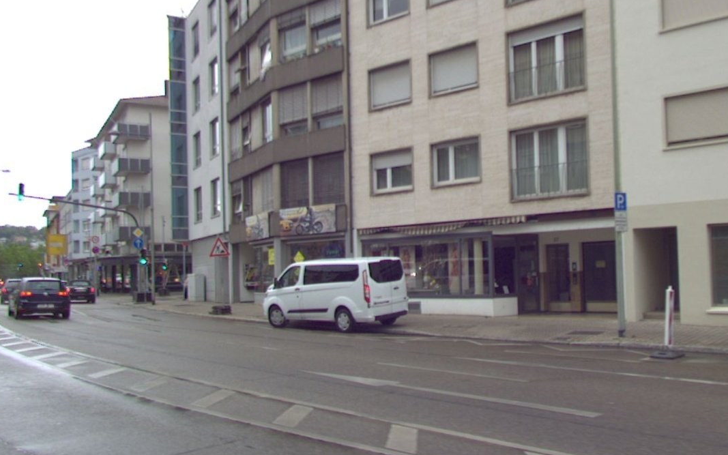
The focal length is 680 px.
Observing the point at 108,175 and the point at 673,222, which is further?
the point at 108,175

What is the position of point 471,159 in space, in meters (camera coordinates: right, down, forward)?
(3.49, -2.11, 21.88)

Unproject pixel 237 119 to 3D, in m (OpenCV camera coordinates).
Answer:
(-5.84, -4.88, 32.25)

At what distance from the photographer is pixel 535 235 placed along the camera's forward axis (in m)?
22.2

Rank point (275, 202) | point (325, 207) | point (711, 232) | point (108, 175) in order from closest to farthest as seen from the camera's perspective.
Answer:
1. point (711, 232)
2. point (325, 207)
3. point (275, 202)
4. point (108, 175)

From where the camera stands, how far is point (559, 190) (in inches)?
759

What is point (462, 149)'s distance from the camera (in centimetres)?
2200

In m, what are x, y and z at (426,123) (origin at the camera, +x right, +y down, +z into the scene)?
(2.07, -3.30, 22.40)

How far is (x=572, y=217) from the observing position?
62.1 ft

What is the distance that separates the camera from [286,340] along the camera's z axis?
16.9m

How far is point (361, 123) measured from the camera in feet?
80.0

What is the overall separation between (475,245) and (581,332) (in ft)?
18.7

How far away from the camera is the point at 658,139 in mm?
17127

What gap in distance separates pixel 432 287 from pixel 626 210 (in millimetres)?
10298

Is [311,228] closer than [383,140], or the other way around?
[383,140]

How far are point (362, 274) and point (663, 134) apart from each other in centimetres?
857

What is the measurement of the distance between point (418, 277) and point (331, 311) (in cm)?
575

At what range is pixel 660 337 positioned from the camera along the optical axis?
14.8 metres

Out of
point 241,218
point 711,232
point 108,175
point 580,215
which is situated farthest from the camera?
point 108,175

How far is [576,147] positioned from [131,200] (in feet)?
154

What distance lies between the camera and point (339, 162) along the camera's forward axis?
25.8 meters

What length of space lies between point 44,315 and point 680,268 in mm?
20920

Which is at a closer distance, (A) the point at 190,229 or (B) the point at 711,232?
(B) the point at 711,232
